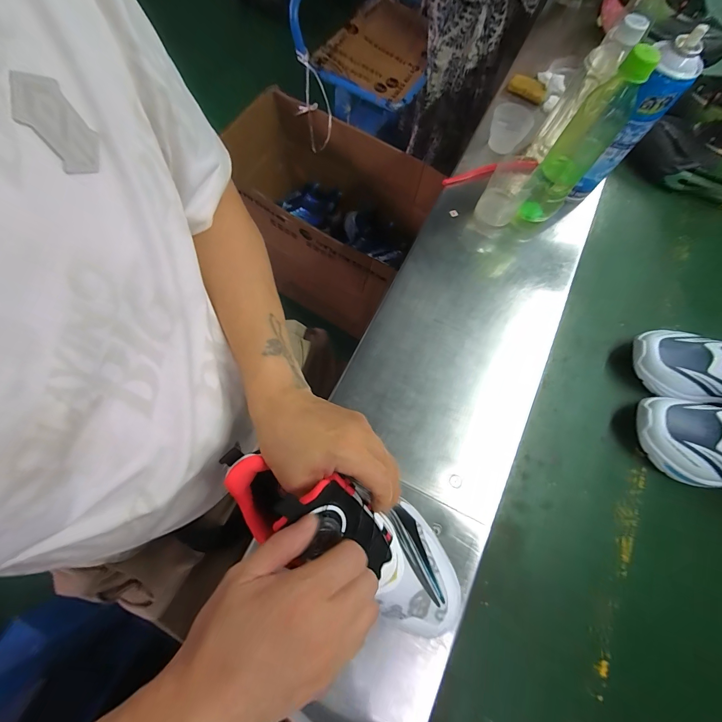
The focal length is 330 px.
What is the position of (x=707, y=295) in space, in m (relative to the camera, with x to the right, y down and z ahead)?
(0.568, -0.108, 0.543)

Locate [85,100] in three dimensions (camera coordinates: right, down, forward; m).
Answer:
(-0.143, -0.135, 0.172)

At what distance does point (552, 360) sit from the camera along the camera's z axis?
478 millimetres

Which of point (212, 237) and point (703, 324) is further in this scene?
point (703, 324)

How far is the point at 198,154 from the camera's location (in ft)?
0.920

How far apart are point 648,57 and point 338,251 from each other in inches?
22.62

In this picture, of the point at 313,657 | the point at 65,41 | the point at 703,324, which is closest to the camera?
the point at 65,41

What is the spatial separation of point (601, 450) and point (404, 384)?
28.2cm

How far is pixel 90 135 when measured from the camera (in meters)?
0.175

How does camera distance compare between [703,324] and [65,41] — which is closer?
[65,41]

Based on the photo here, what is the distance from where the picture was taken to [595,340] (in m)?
0.497

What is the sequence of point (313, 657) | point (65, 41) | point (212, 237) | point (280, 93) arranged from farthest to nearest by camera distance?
point (280, 93), point (212, 237), point (313, 657), point (65, 41)

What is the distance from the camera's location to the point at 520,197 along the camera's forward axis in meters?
0.480

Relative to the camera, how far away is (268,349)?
30.7cm

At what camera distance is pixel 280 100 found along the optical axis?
932mm

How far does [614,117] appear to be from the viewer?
38.5 centimetres

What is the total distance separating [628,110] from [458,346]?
323 millimetres

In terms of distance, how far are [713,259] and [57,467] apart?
2.965 ft

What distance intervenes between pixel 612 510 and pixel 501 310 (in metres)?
0.291

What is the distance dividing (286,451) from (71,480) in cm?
14.6

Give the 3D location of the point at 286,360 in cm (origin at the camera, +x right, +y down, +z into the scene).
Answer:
(-7.2, -0.1, 31.9)

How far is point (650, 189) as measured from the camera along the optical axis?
1.967ft

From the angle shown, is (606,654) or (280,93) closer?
(606,654)
